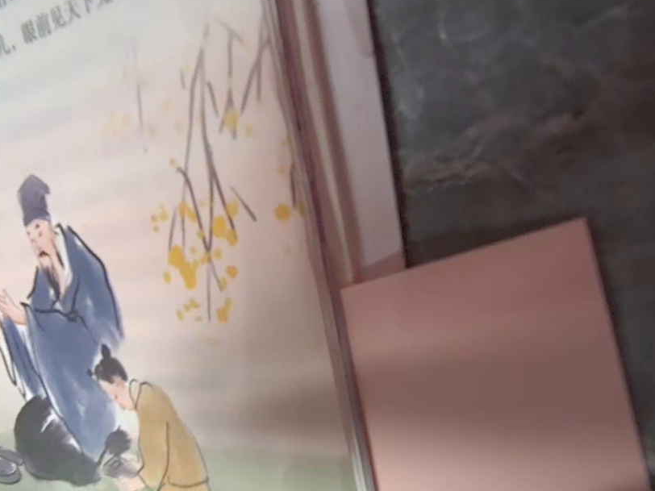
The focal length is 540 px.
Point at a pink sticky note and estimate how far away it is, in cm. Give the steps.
Pixel: (493, 383)
Endpoints: (363, 425), (623, 367)
Span in the image = sqrt((623 - 363)^2 + (425 - 367)^2) = 266 px
True span: about 5.1 cm
Depth = focal length * true span / span in the image = 540 * 5.1 / 266 = 10.4 cm
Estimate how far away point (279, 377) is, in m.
0.124
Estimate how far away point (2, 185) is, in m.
0.145
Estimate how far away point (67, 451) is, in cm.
16.9
